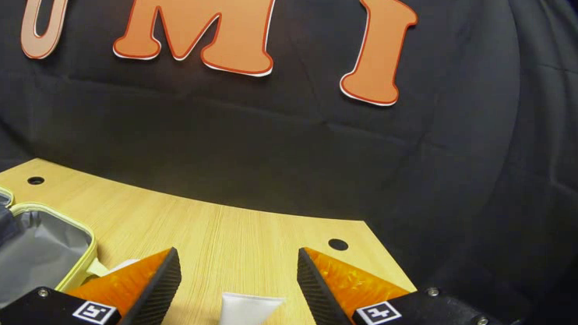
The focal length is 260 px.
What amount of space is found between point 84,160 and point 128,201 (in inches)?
8.53

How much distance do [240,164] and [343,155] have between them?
0.256m

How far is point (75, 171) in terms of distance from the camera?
1.829 feet

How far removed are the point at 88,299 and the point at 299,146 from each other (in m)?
0.550

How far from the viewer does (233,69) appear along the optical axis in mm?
492

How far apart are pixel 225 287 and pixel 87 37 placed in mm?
725

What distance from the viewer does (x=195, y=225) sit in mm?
536

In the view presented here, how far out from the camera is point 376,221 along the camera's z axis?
721mm

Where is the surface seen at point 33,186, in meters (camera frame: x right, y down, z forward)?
(-0.676, 0.099, 0.401)

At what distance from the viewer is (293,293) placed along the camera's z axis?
16.02 inches

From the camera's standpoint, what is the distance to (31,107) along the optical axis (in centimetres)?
43.3

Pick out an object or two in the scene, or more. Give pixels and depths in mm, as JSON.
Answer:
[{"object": "table", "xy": [234, 238], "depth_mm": 533}, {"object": "tabletop", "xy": [336, 244], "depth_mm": 602}, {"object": "white skin care tube", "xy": [242, 318], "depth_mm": 207}]

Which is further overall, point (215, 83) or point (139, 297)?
point (215, 83)

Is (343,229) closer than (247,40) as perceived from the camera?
No

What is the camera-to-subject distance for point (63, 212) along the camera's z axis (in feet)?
1.269

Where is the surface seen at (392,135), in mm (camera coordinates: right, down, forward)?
(273, -73, 605)

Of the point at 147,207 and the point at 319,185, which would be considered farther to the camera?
the point at 319,185

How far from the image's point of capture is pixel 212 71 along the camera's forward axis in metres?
0.489
